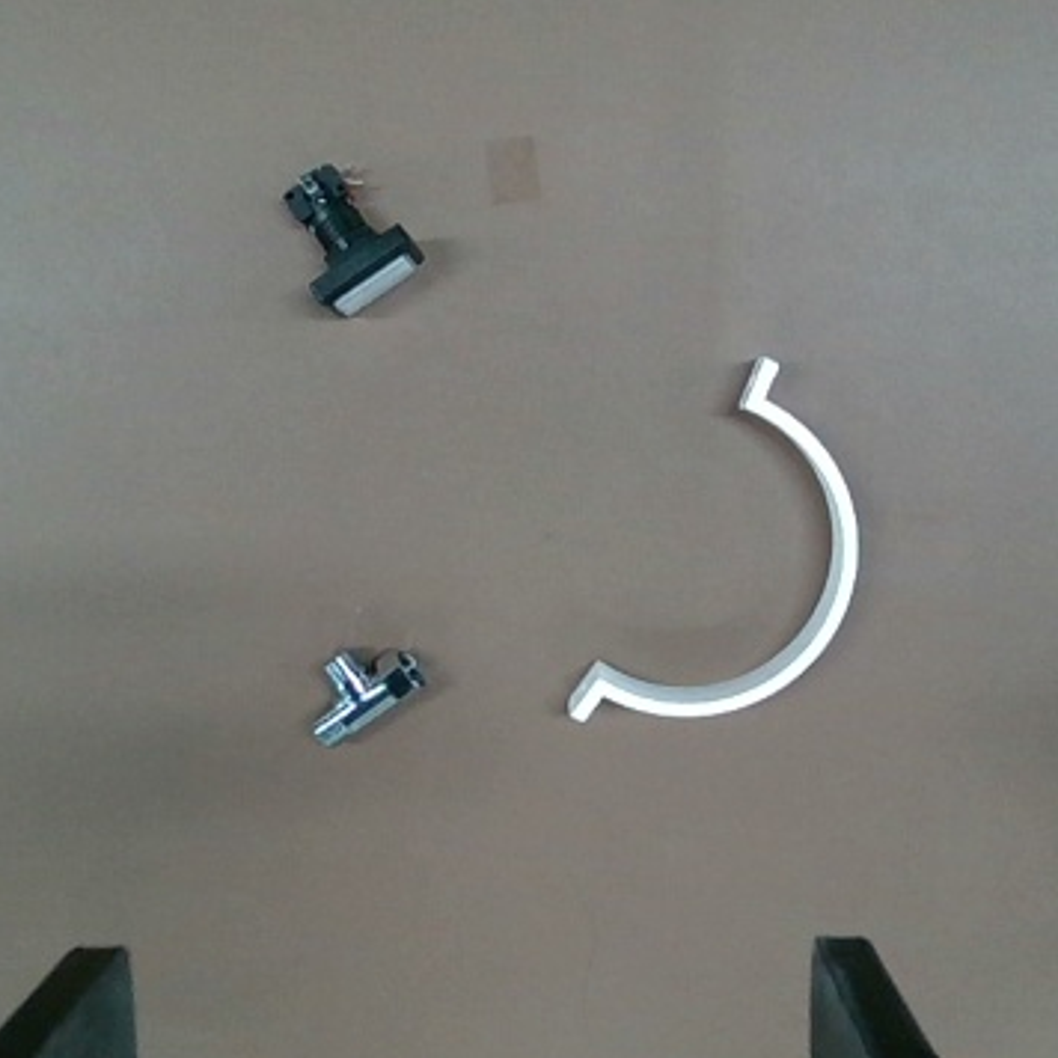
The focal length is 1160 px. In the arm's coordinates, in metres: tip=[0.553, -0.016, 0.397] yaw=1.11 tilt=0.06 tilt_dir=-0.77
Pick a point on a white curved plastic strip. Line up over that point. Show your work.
White curved plastic strip: at (604, 682)
Going straight down, the gripper lands at: (543, 542)
Offset right in the image: about 0.028 m
Offset up in the image: about -0.066 m
Image right, in the arm's axes = (cos(yaw), sin(yaw)) = (cos(1.11), sin(1.11)) = (0.445, 0.896)
Image up, in the arm's axes = (-sin(yaw), cos(yaw)) = (-0.896, 0.445)
Move = offset right * image right + offset up * image up = 0.028 * (0.445, 0.896) + (-0.066) * (-0.896, 0.445) = (0.072, -0.004) m
Goal = tip + move = (0.553, -0.016) + (0.072, -0.004) = (0.625, -0.020) m
Distance to move = sqrt(0.072^2 + (-0.004)^2) = 0.072 m
Lined up before moving (within 0.02 m)? 0.072 >= 0.02, so no
